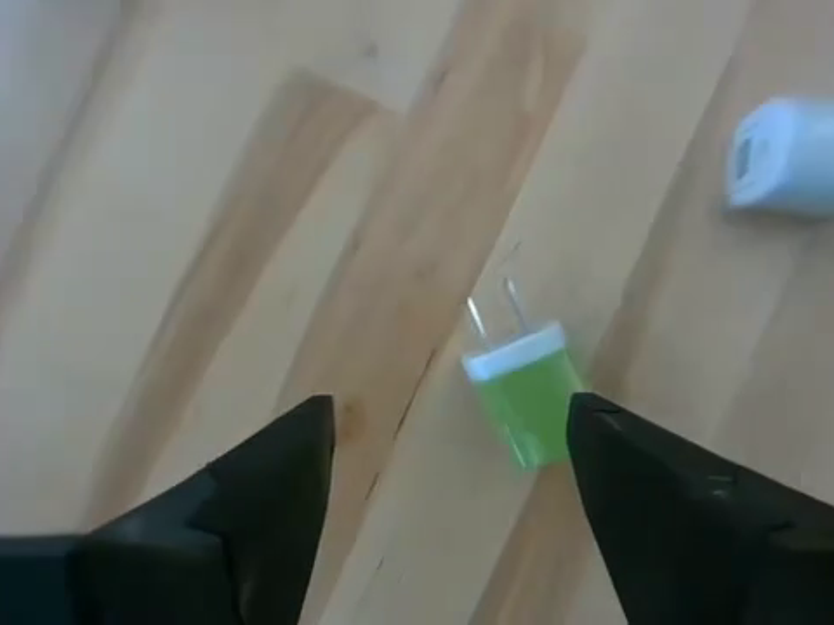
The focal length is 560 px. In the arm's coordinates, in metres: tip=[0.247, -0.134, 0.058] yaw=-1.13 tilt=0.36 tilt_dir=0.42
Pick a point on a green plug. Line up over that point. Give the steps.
Green plug: pixel (525, 398)
Going straight down, the gripper lands at: (433, 378)
Offset right in the image ≈ 0.024 m
Offset up in the image ≈ -0.003 m
Image right, in the arm's axes = (cos(yaw), sin(yaw)) = (cos(-1.13), sin(-1.13)) = (0.427, -0.904)
Image up, in the arm's axes = (-sin(yaw), cos(yaw)) = (0.904, 0.427)
Move = offset right × image right + offset up × image up = 0.024 × (0.427, -0.904) + (-0.003) × (0.904, 0.427) = (0.008, -0.023) m
Target = tip + move = (0.247, -0.134) + (0.008, -0.023) = (0.255, -0.157) m
Length of the move = √(0.008² + (-0.023)²) = 0.024 m
Lined up to begin with (within 0.02 m)? 0.024 ≥ 0.02, so no
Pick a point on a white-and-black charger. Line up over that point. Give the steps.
White-and-black charger: pixel (815, 155)
Going straight down, the gripper lands at: (433, 378)
Offset right in the image ≈ 0.105 m
Offset up in the image ≈ 0.063 m
Image right, in the arm's axes = (cos(yaw), sin(yaw)) = (cos(-1.13), sin(-1.13)) = (0.427, -0.904)
Image up, in the arm's axes = (-sin(yaw), cos(yaw)) = (0.904, 0.427)
Move = offset right × image right + offset up × image up = 0.105 × (0.427, -0.904) + 0.063 × (0.904, 0.427) = (0.102, -0.068) m
Target = tip + move = (0.247, -0.134) + (0.102, -0.068) = (0.349, -0.202) m
Length of the move = √(0.102² + (-0.068)²) = 0.123 m
Lined up to begin with (within 0.02 m)? 0.123 ≥ 0.02, so no
